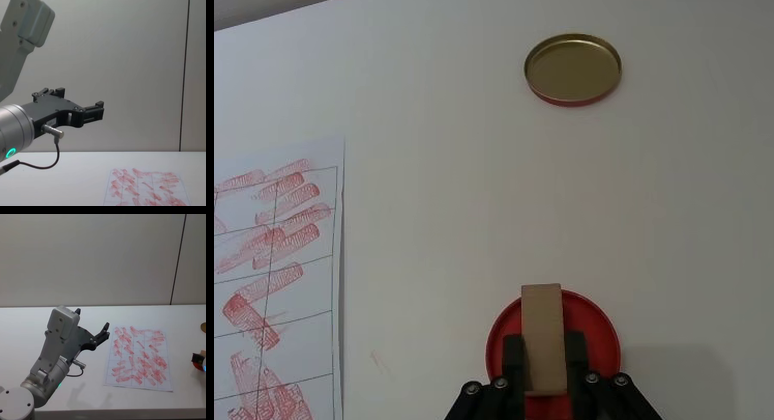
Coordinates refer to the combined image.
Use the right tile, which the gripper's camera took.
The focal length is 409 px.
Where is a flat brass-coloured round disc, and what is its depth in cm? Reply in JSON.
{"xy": [574, 69], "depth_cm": 28.2}
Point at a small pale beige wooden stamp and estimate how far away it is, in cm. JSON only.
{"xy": [543, 336], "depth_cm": 15.9}
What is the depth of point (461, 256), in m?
0.23
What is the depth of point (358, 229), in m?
0.24
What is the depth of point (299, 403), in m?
0.20
